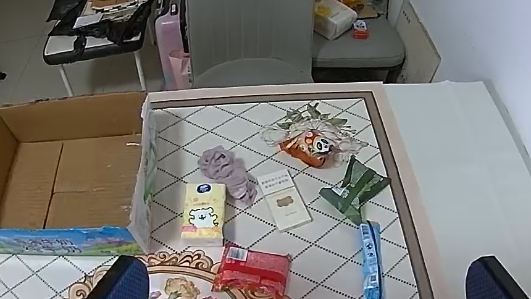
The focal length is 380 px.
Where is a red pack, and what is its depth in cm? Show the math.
Location: (254, 269)
Endpoints: (219, 265), (288, 279)
Apparent size = sqrt((288 - 219)^2 + (279 - 265)^2) = 70 px
Actual size: about 10.2 cm
Distance from the camera = focal length * actual size / apparent size = 380 * 10.2 / 70 = 55.4 cm
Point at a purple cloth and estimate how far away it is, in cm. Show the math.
Location: (227, 170)
Endpoints: (202, 152), (259, 195)
Apparent size = sqrt((259 - 202)^2 + (195 - 152)^2) = 71 px
Actual size: about 12.0 cm
Distance from the camera = focal length * actual size / apparent size = 380 * 12.0 / 71 = 64.2 cm
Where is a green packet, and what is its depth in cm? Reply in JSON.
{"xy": [354, 192], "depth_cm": 59.1}
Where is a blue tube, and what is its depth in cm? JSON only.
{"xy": [372, 280], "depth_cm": 54.2}
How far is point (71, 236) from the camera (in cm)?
45.1
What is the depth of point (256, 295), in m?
0.531
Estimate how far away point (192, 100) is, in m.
0.727
